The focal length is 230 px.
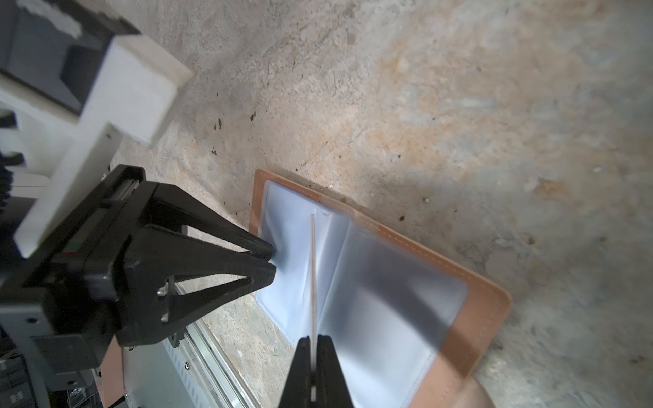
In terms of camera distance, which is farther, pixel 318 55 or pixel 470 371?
pixel 318 55

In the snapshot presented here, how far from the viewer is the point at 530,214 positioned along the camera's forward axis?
89 mm

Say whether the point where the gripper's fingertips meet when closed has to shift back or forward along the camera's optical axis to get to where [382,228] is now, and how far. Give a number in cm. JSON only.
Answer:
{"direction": "forward", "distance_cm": 2.9}

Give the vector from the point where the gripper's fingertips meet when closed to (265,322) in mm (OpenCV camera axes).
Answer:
(-43, 34, 109)

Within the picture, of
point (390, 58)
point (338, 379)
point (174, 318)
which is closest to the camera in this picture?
point (338, 379)

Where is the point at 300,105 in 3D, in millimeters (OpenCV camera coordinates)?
(-10, -70, 150)

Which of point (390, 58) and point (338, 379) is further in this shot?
point (390, 58)

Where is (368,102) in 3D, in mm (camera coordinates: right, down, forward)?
(29, -59, 122)

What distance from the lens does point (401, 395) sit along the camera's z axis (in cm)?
12.2

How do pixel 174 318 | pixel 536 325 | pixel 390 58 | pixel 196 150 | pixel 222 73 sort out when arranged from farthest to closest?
pixel 196 150
pixel 222 73
pixel 174 318
pixel 390 58
pixel 536 325

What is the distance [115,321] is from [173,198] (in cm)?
7.0

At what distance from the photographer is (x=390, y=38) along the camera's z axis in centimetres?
11.2

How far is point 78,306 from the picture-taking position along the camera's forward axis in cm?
9.7

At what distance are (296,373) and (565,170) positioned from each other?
4.47 inches

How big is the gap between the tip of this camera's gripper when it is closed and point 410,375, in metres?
0.06

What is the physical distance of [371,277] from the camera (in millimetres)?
127

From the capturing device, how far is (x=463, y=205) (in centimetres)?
10.2

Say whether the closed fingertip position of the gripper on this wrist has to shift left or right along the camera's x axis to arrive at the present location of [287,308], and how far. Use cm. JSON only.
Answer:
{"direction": "left", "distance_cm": 2.0}

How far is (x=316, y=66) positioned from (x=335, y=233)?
0.10m

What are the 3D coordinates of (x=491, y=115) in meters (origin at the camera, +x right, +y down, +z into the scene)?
(0.071, -0.040, 0.092)

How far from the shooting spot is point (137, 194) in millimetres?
136

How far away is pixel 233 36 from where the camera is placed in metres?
0.18

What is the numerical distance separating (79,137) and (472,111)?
0.15 metres

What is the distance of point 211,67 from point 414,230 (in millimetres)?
216

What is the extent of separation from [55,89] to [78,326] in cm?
8.5

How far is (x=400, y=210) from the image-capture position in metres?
0.12

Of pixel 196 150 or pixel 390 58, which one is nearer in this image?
pixel 390 58
